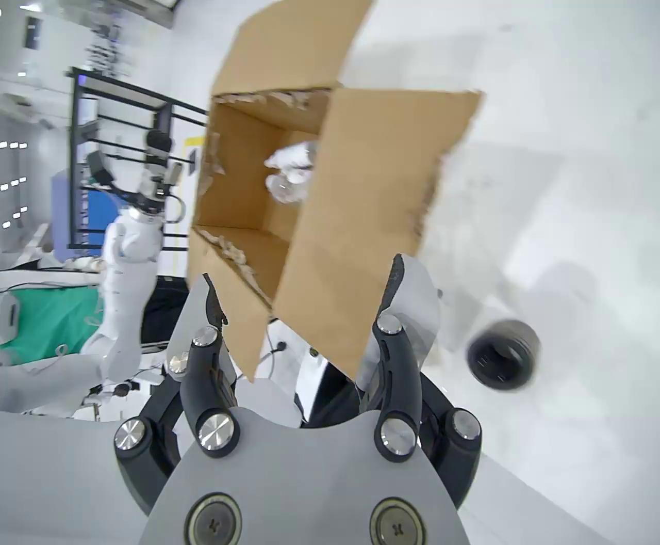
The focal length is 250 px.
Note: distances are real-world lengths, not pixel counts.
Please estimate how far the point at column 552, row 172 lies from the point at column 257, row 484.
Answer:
About 329 mm.
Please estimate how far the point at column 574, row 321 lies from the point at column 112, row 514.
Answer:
About 533 mm.
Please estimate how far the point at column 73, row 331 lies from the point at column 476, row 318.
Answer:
About 1078 mm.
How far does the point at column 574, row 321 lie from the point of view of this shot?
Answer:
About 213 mm.
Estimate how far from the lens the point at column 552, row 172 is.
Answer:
About 221 mm.
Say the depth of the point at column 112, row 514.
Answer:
About 256 mm.
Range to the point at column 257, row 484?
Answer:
About 51 mm.
